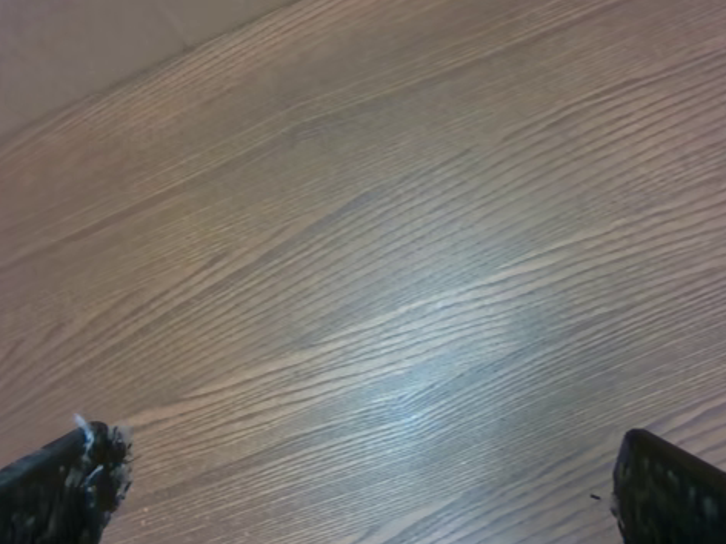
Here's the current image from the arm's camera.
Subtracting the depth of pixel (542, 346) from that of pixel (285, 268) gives 2.6 inches.
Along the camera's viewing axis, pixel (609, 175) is 17.6 inches out.
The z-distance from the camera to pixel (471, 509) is 15.8 inches.
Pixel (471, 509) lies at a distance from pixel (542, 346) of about 5.7 inches.
